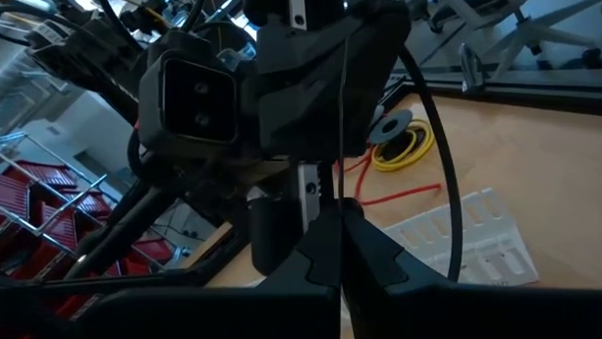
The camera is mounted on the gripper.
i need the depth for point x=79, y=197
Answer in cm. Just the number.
241.7

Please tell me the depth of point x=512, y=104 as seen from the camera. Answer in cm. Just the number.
33.7

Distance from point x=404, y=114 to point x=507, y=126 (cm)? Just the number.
13.3

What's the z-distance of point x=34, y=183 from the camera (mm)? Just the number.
2152

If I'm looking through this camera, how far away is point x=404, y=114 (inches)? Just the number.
16.9

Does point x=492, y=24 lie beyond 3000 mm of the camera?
no

